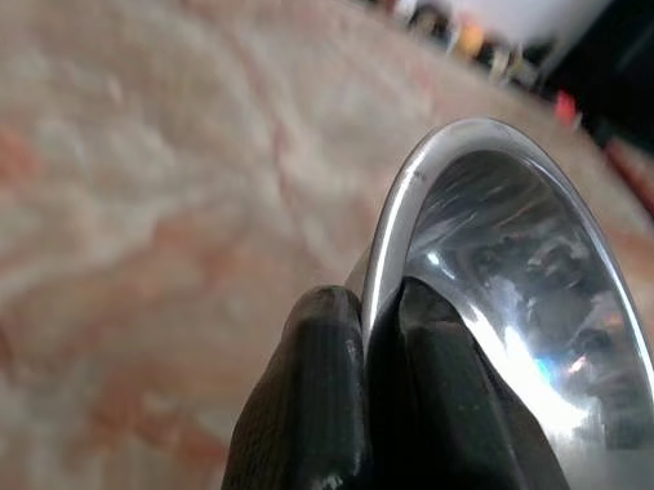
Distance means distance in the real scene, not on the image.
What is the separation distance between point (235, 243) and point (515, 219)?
0.532 ft

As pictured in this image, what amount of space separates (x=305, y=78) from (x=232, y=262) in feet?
0.941

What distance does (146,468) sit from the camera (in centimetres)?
18.4

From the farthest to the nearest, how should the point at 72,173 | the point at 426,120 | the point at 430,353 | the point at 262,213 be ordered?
the point at 426,120, the point at 262,213, the point at 72,173, the point at 430,353

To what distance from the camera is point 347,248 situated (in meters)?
0.341

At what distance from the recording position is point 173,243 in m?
0.272

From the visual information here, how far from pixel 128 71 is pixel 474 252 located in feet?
0.966

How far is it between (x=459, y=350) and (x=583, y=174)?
0.787m

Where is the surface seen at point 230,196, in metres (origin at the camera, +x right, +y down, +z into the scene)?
(-0.059, -0.029, 0.322)

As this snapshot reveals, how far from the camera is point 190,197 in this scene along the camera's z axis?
0.994 feet

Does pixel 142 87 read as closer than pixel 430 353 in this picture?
No

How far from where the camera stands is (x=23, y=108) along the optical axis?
291 millimetres

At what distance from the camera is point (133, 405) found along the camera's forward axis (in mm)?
199

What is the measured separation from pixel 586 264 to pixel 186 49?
0.360 meters

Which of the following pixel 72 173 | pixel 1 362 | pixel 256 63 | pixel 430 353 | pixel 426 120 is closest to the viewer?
pixel 430 353

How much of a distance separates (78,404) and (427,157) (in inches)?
6.18

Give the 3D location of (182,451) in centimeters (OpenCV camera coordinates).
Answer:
(-5.5, 7.9, 19.5)

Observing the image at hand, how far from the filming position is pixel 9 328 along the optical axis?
7.78 inches

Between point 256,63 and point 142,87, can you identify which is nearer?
point 142,87

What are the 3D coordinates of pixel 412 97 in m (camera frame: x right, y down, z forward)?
(0.099, -0.171, 0.621)

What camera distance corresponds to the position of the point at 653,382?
20.2cm

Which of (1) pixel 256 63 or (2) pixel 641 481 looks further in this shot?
(1) pixel 256 63

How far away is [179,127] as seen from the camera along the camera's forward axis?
0.350 meters
